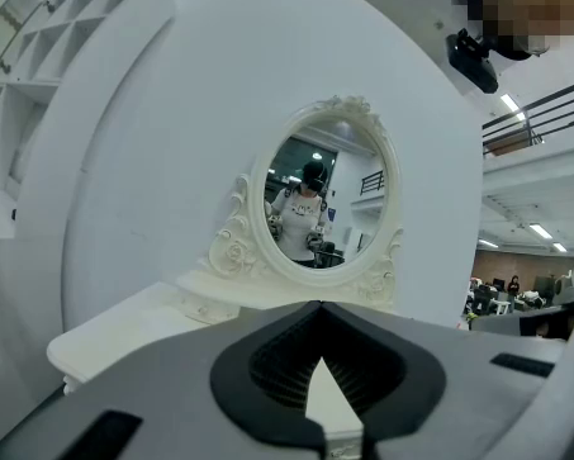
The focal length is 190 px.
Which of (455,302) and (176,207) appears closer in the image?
(176,207)

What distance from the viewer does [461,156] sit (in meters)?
0.710

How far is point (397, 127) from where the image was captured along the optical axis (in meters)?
0.651

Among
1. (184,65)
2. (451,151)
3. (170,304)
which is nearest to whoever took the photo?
(170,304)

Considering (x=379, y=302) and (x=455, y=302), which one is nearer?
(x=379, y=302)

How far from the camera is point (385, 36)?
0.637 m

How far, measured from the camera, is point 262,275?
61.2 cm

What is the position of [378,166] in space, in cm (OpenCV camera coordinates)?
(34.8, -24.4, 65.8)

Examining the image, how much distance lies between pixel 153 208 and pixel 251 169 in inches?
14.31

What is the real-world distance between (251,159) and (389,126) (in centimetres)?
57.2

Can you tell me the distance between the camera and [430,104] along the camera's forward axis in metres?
0.673

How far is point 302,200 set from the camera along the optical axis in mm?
647

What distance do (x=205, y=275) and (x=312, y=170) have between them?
1.598 ft

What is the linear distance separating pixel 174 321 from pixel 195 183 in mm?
418

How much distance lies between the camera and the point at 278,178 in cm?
63.0

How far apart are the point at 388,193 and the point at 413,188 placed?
13.8 centimetres

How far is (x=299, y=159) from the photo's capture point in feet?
2.084

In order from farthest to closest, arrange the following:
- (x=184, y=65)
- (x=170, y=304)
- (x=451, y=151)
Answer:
(x=451, y=151), (x=184, y=65), (x=170, y=304)

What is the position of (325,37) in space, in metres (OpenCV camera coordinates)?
(0.136, -0.872, 0.612)

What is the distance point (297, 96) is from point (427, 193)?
675 mm

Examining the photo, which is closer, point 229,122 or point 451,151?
point 229,122

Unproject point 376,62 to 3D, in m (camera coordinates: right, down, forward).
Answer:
(0.394, -0.784, 0.636)

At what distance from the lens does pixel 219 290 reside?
519 millimetres
